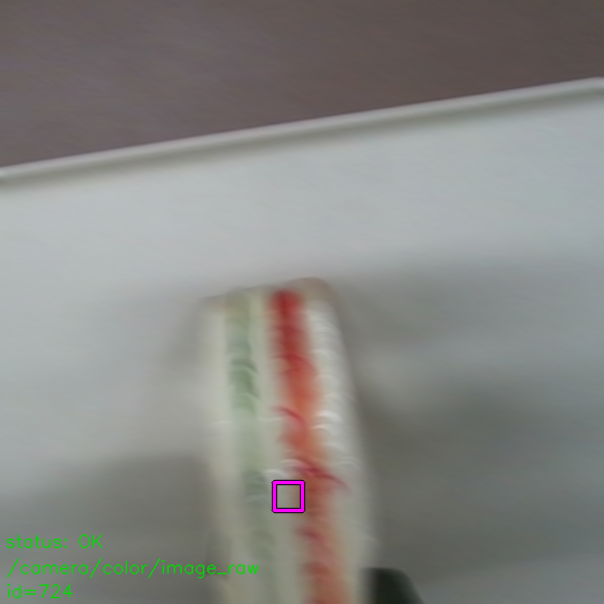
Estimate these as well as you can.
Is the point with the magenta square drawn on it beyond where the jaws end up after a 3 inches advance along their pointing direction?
No

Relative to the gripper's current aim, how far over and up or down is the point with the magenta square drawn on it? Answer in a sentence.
1.3 inches to the right and 0.1 inches up should do it.

